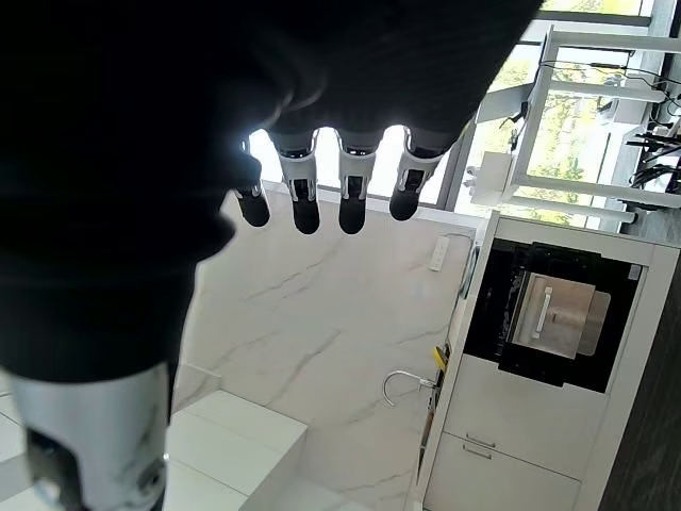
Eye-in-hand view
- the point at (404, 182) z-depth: 0.15m
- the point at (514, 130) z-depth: 1.73m
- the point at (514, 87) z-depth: 1.60m
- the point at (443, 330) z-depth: 2.09m
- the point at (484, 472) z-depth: 1.55m
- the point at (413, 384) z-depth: 2.15m
